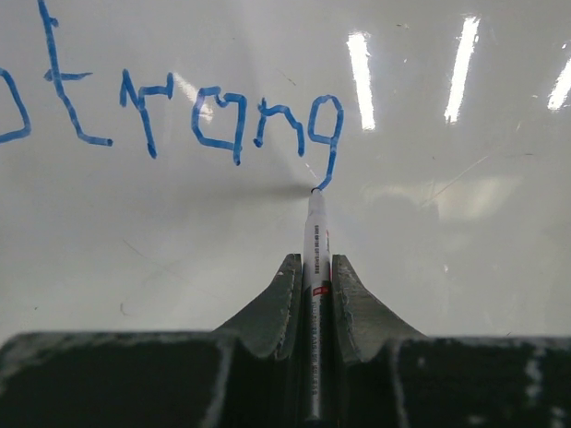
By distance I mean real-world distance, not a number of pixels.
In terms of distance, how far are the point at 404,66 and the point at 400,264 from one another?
4.29 inches

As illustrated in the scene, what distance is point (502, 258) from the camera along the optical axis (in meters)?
0.23

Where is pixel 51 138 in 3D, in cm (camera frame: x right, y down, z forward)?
(-10.3, -3.3, 18.6)

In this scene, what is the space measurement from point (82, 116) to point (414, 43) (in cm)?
14.9

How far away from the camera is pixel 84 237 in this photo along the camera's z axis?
0.21m

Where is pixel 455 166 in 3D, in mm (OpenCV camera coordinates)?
(88, -25, 198)

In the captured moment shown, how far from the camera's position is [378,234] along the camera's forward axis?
215 millimetres

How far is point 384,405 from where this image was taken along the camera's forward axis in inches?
1.28

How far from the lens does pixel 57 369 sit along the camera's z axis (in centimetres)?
3.6

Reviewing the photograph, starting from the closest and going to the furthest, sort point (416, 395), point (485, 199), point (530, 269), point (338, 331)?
point (416, 395)
point (338, 331)
point (485, 199)
point (530, 269)

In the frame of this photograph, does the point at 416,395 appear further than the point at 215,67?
No

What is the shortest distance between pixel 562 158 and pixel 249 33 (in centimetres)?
17.2

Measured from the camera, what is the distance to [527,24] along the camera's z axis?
168 millimetres

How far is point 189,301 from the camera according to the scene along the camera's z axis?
0.755 feet

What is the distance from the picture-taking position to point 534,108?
0.18 m

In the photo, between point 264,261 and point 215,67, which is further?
point 264,261

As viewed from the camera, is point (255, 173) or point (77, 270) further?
point (77, 270)

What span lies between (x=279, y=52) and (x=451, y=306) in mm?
182

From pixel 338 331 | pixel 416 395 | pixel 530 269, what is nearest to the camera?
pixel 416 395

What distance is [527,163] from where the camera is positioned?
0.20m

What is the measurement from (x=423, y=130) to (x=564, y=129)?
0.08 meters

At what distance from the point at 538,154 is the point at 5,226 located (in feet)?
0.89

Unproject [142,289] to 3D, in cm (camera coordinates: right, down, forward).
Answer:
(-7.7, 4.1, 22.5)
